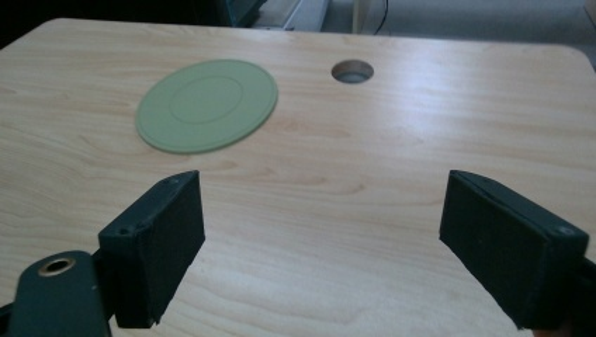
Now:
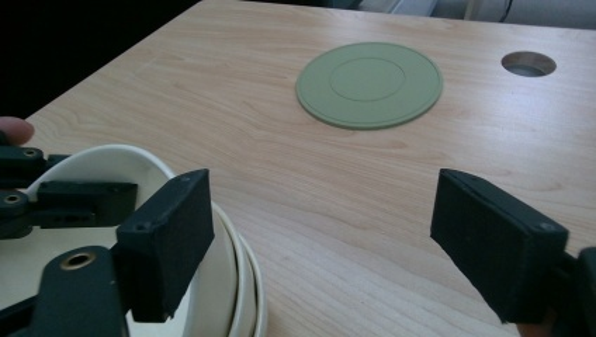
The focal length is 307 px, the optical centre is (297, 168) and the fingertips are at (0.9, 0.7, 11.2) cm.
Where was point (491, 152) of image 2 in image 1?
[311, 161]
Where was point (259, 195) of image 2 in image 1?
[82, 241]
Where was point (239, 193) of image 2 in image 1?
[60, 241]
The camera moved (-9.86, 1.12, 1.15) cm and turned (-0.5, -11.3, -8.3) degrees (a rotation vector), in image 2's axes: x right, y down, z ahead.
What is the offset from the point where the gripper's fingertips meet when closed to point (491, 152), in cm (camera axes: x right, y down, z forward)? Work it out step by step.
In image 1: (311, 161)
Lens distortion: small
With the camera's turn undone = (311, 161) rotated by (0.5, 11.3, 8.3) degrees = (374, 165)
Disparity in x = 374 - 491 = -117 px
Pixels from centre = 374 - 297 = 77 px
Depth = (focal length * move right - pixels from centre * move ahead) / disparity = (307 * (-9.86) - 77 * 1.15) / (-117) = (-3027.02 - 88.55) / (-117) = -3115.57 / (-117) = 26.6 cm
Right of the camera = (x - centre x) * depth / focal length = (491 - 297) * 26.6 / 307 = 16.8 cm
Down from the camera = (y - centre y) * depth / focal length = (152 - 168) * 26.6 / 307 = -1.4 cm
Offset = (right, down, depth) - fingertips = (16.8, -1.4, 26.6) - (0.9, 0.7, 11.2) = (15.9, -2.1, 15.4) cm
If I closed now, would that point be between the fingertips? no
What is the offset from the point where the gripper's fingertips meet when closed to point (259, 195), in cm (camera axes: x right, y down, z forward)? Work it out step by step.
In image 1: (82, 241)
Lens distortion: small
With the camera's turn undone = (82, 241) rotated by (0.5, 11.3, 8.3) degrees = (155, 206)
Disparity in x = 155 - 259 = -104 px
Pixels from centre = 155 - 297 = -142 px
Depth = (focal length * move right - pixels from centre * move ahead) / disparity = (307 * (-9.86) - (-142) * 1.15) / (-104) = (-3027.02 - (-163.3)) / (-104) = -2863.72 / (-104) = 27.5 cm
Right of the camera = (x - centre x) * depth / focal length = (259 - 297) * 27.5 / 307 = -3.4 cm
Down from the camera = (y - centre y) * depth / focal length = (195 - 168) * 27.5 / 307 = 2.4 cm
Offset = (right, down, depth) - fingertips = (-3.4, 2.4, 27.5) - (0.9, 0.7, 11.2) = (-4.3, 1.7, 16.3) cm
If I closed now, would that point be between the fingertips? no
